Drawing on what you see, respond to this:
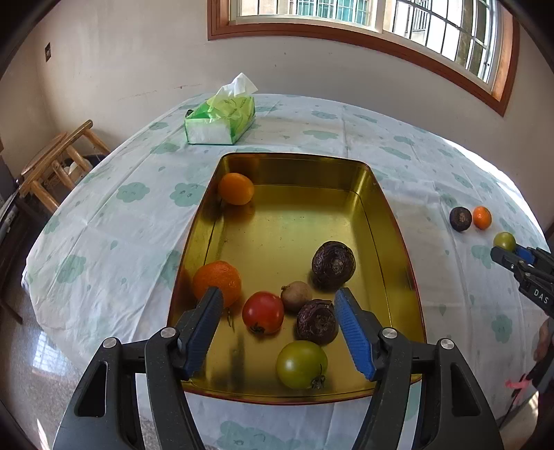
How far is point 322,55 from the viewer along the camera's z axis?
0.640m

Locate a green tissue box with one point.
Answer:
(221,121)

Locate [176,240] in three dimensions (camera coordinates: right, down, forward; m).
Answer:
(-0.109, 0.006, 0.210)

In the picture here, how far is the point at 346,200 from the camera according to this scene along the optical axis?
256mm

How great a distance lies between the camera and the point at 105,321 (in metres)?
0.145

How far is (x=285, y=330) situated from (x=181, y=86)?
3.964 ft

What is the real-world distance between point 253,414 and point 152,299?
0.134 metres

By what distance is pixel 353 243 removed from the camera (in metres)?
0.216

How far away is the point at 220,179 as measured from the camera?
0.222 m

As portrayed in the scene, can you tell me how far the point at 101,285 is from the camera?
0.167 meters

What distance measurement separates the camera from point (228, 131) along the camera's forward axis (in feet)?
1.029

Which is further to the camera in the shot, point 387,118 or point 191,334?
point 387,118

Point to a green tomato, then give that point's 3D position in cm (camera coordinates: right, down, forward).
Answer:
[302, 364], at (1.5, 8.1, 11.5)

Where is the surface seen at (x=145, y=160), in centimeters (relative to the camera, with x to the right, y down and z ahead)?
(-23.6, -13.2, 31.0)

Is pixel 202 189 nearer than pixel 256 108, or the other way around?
pixel 202 189

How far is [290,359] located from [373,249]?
0.482 feet

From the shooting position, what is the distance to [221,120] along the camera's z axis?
0.301 metres

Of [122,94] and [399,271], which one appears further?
[122,94]

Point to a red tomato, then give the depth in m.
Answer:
[263, 312], 0.143 m

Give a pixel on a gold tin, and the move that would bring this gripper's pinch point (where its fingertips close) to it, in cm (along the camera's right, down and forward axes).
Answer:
[391, 222], offset (10.4, -4.6, 4.5)

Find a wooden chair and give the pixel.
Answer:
(57, 163)

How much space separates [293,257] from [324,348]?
0.090 metres
